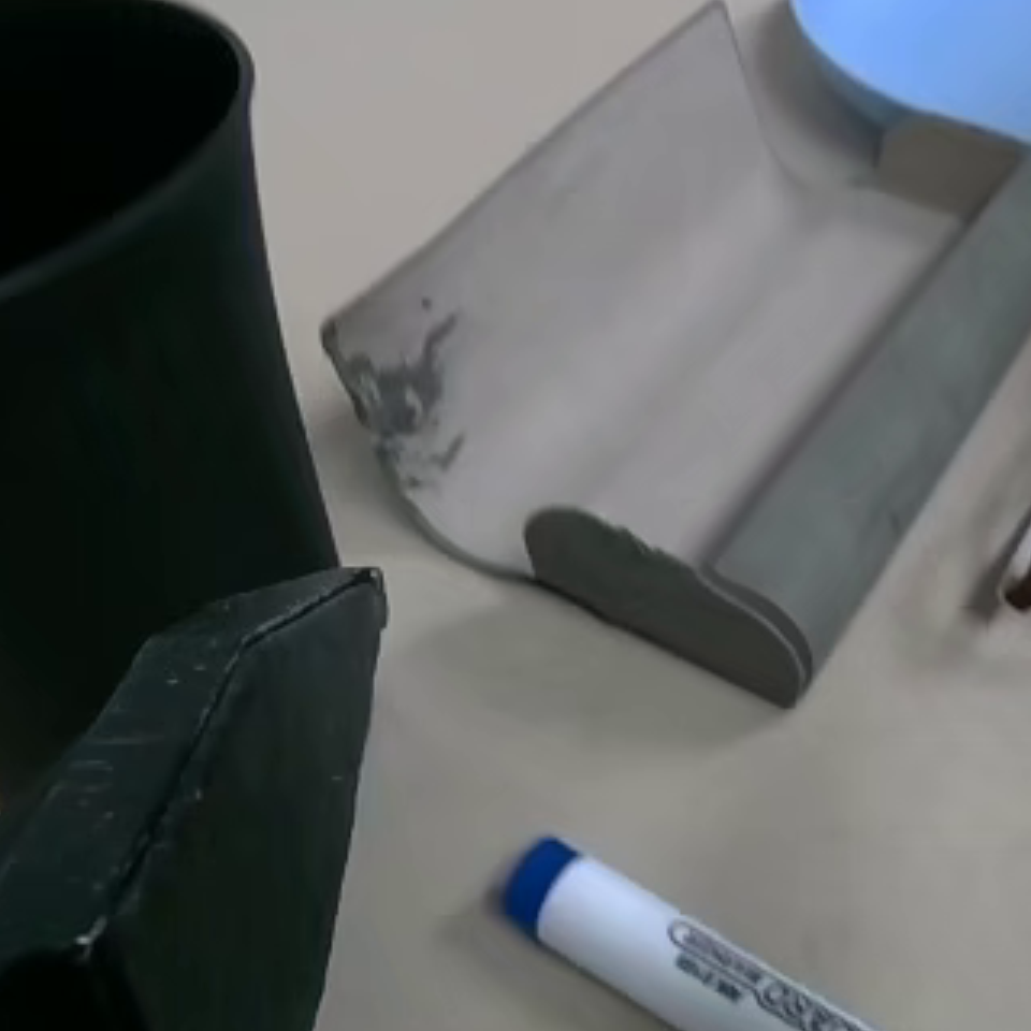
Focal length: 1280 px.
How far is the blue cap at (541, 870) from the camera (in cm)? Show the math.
Real span ≈ 1.2 cm
Endpoints: (515, 919), (557, 842)
Span in pixels = √((557 - 515)² + (919 - 842)²) = 88 px
Distance = focal length · real span / span in pixels = 1280 · 1.2 / 88 = 17.5 cm
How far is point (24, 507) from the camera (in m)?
0.134
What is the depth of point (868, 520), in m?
0.218
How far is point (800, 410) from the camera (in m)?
0.259
